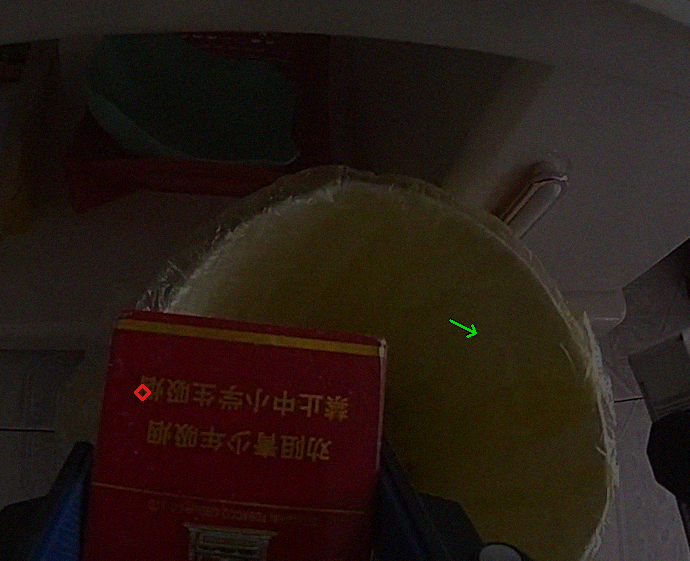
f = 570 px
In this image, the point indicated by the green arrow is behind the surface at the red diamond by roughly 25.1 centimetres.
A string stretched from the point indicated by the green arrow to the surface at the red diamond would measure 27.9 centimetres.
